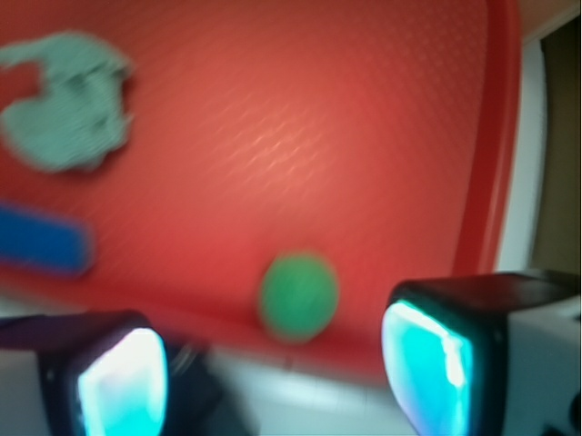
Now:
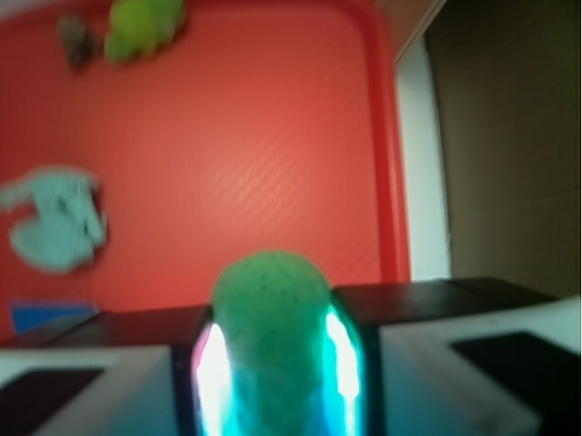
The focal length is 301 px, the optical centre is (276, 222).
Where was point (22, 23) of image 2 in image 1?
out of view
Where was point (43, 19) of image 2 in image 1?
out of view
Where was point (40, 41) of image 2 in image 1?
out of view
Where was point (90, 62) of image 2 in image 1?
out of view
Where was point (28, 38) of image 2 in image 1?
out of view
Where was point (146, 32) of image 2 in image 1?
out of view
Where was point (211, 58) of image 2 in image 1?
out of view
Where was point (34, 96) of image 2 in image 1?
out of view
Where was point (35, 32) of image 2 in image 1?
out of view
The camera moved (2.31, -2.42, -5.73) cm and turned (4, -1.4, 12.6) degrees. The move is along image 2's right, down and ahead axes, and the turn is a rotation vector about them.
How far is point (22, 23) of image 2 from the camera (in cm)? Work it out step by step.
In image 1: out of view, so can't triangulate
Depth ≈ 25.2 cm
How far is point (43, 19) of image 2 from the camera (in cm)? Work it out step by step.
In image 1: out of view, so can't triangulate
Depth ≈ 25.1 cm
